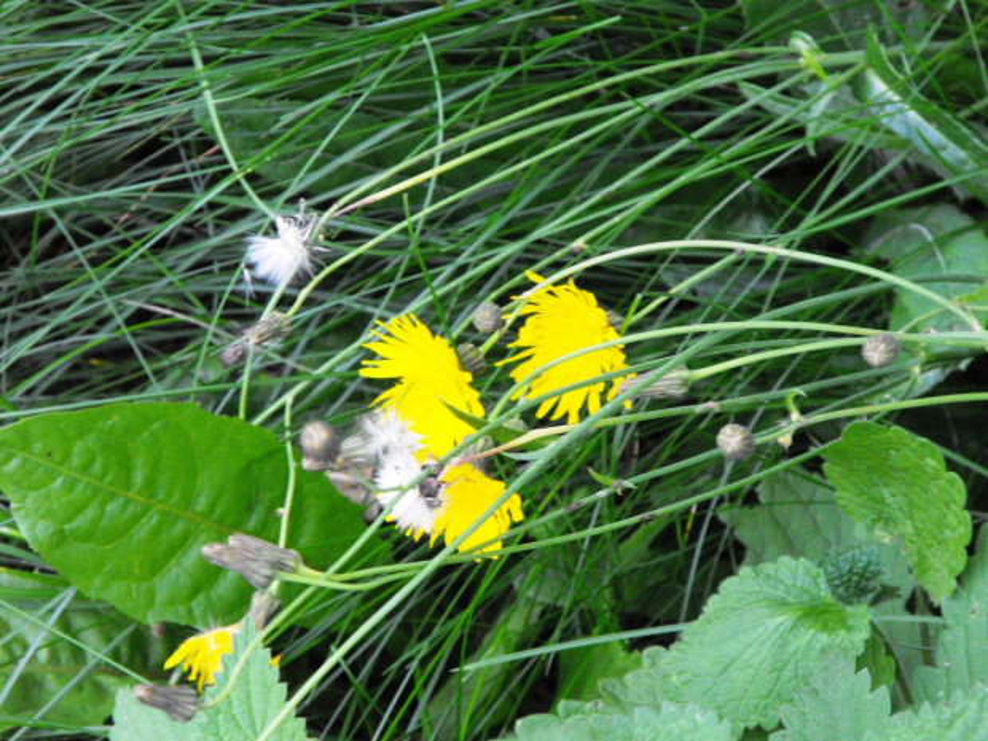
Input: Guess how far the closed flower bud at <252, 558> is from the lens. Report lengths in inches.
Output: Around 9.8 inches
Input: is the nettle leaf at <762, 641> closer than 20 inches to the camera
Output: Yes
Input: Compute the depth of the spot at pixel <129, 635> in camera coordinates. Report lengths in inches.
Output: Around 13.7 inches
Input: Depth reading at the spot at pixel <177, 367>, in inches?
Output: Around 14.7 inches
